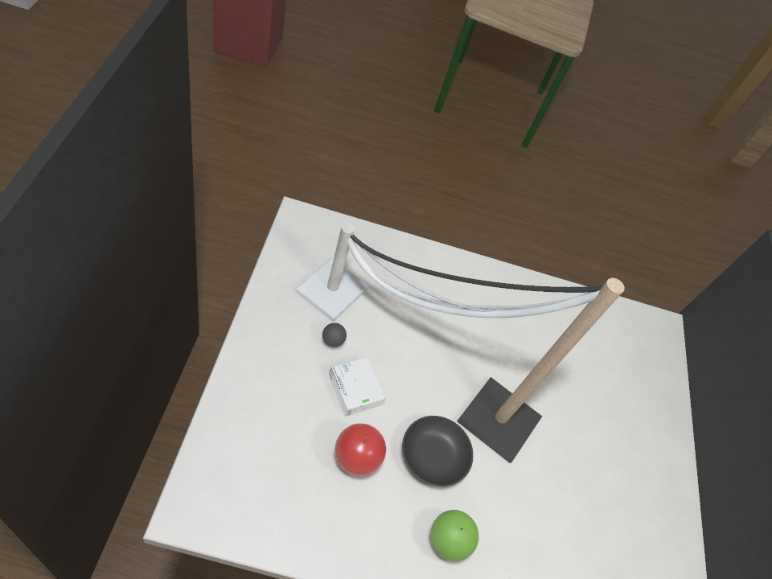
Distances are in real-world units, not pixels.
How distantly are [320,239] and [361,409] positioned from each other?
369mm

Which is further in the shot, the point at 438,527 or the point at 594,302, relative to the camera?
the point at 438,527

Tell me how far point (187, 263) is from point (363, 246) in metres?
0.610

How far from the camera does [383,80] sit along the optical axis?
269.6 cm

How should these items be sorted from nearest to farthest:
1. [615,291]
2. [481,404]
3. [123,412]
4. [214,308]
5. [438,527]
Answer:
[615,291]
[438,527]
[481,404]
[123,412]
[214,308]

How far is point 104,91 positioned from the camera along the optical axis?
847 millimetres

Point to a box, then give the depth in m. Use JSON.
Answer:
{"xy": [356, 386], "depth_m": 1.093}

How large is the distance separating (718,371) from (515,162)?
153.7 centimetres

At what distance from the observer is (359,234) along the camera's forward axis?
1.316m

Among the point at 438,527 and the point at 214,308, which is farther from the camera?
the point at 214,308

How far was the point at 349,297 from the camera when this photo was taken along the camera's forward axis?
3.957 feet

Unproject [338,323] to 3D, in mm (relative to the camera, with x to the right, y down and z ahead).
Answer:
(-82, 60, 1147)

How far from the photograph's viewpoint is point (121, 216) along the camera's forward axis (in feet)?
3.377

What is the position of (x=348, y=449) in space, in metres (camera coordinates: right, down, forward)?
(-0.056, 0.242, 0.986)

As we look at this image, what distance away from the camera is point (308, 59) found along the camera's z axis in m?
2.667

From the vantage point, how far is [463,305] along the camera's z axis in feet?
3.316

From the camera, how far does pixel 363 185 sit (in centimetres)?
233.6

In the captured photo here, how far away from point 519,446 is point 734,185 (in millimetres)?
2224
